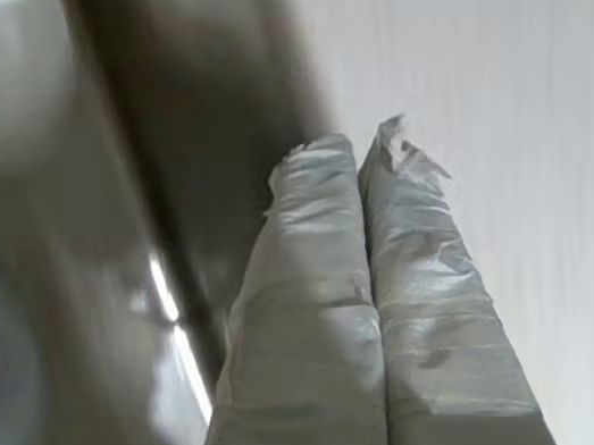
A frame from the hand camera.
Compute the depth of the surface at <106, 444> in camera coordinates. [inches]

Depth: 16.4 inches.

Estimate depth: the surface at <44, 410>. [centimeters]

Its depth is about 40.2 centimeters.

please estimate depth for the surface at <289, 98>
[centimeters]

Roughly 25.3 centimeters from the viewpoint.

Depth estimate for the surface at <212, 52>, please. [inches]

About 11.2 inches from the camera.

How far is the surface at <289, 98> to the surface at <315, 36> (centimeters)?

It's about 2.3 centimeters.

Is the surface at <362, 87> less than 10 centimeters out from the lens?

no

